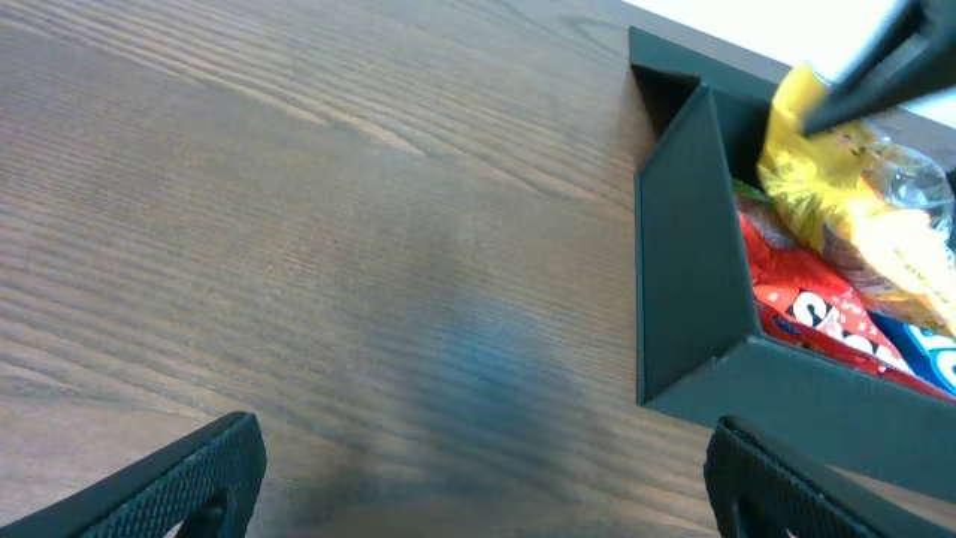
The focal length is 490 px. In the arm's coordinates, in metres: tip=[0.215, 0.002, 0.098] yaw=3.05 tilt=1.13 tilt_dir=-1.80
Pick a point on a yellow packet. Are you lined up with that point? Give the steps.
Yellow packet: at (874, 236)
Going straight down, the gripper lands at: (395, 532)
Offset right in the image ≈ 0.208 m
Offset up in the image ≈ 0.127 m
Image right, in the arm's axes = (cos(yaw), sin(yaw)) = (cos(3.05), sin(3.05)) = (-0.996, 0.091)
Image up, in the arm's axes = (-sin(yaw), cos(yaw)) = (-0.091, -0.996)
Move = offset right × image right + offset up × image up = 0.208 × (-0.996, 0.091) + 0.127 × (-0.091, -0.996) = (-0.219, -0.108) m
New position = tip + move = (0.215, 0.002) + (-0.219, -0.108) = (-0.004, -0.106) m
Length of the move = √((-0.219)² + (-0.108)²) = 0.244 m
Lined up (within 0.02 m)? 0.244 ≥ 0.02, so no
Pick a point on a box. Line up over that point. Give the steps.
Box: at (714, 371)
Going straight down, the gripper lands at: (395, 532)
Offset right in the image ≈ 0.119 m
Offset up in the image ≈ 0.058 m
Image right, in the arm's axes = (cos(yaw), sin(yaw)) = (cos(3.05), sin(3.05)) = (-0.996, 0.091)
Image up, in the arm's axes = (-sin(yaw), cos(yaw)) = (-0.091, -0.996)
Move = offset right × image right + offset up × image up = 0.119 × (-0.996, 0.091) + 0.058 × (-0.091, -0.996) = (-0.124, -0.047) m
New position = tip + move = (0.215, 0.002) + (-0.124, -0.047) = (0.091, -0.045) m
Length of the move = √((-0.124)² + (-0.047)²) = 0.133 m
Lined up before the move (within 0.02 m)? 0.133 ≥ 0.02, so no
